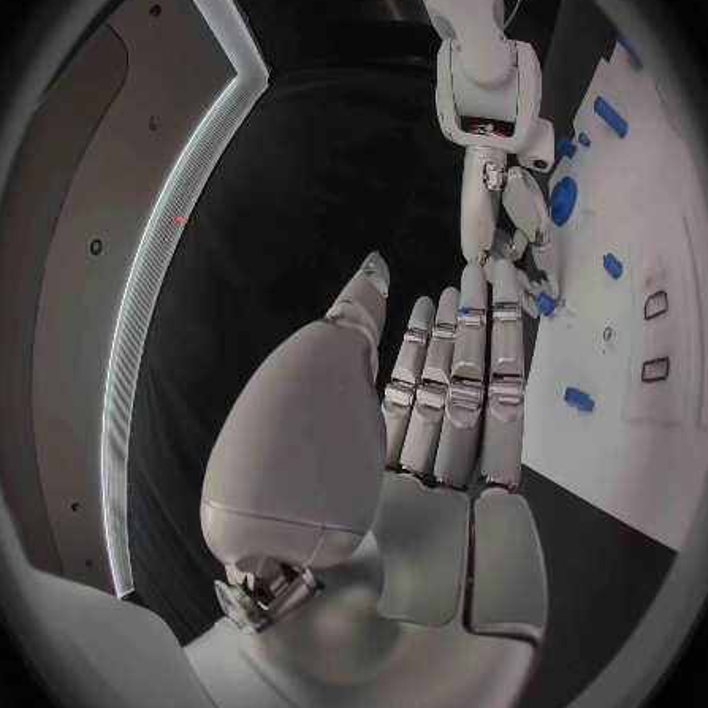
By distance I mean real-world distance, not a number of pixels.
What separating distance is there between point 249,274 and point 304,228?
226 millimetres

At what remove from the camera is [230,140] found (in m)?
0.924

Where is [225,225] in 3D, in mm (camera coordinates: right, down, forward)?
(-537, -425, 745)

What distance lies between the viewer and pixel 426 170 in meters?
0.630

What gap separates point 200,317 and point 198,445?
0.373 meters

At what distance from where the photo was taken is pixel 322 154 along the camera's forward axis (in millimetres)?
714

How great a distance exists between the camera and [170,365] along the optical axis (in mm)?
681

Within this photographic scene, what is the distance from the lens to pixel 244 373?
1.980 feet

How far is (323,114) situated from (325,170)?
372 millimetres

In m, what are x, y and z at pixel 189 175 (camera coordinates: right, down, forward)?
(-0.910, -0.781, 0.816)

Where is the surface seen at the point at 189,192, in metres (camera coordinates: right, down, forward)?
(-0.897, -0.695, 0.836)

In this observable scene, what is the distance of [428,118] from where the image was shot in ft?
2.178

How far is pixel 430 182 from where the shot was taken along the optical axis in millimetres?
620

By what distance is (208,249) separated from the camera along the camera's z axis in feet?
2.439

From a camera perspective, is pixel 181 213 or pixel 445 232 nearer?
pixel 445 232

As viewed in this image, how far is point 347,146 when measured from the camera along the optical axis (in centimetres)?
70.0

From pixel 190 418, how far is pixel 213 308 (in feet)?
1.083

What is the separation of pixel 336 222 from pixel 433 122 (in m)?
0.577

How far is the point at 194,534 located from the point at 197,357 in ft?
1.819
